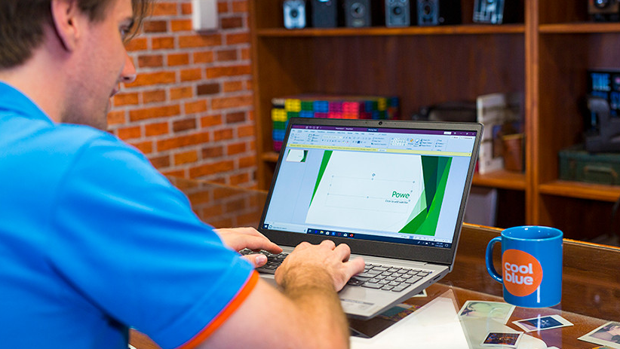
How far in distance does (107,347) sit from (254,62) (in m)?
2.72

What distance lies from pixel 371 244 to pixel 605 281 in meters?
0.39

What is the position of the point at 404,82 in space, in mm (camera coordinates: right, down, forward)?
(439, -427, 3344)

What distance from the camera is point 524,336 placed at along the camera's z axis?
101 cm

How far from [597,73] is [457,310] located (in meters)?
1.91

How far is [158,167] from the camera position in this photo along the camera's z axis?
3139 mm

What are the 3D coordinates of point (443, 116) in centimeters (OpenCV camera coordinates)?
(54, -24, 293)

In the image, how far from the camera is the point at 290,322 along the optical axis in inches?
30.6

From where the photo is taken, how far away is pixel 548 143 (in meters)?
2.65

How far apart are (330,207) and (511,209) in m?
1.99

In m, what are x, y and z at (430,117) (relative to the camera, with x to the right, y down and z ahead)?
(0.50, -0.24, 2.97)

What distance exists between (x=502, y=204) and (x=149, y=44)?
166cm

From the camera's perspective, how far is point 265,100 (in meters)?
3.45

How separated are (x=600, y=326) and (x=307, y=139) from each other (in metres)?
0.62

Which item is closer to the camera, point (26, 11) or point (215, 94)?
point (26, 11)

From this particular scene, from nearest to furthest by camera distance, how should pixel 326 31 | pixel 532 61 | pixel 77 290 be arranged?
pixel 77 290
pixel 532 61
pixel 326 31

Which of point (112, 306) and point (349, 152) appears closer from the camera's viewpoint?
point (112, 306)

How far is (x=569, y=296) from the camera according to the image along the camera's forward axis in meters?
1.13

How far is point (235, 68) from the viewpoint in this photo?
338cm

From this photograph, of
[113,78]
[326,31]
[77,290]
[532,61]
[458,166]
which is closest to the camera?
[77,290]

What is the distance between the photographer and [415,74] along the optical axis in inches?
130

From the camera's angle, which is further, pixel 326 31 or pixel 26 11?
pixel 326 31

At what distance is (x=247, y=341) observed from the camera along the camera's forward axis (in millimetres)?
746
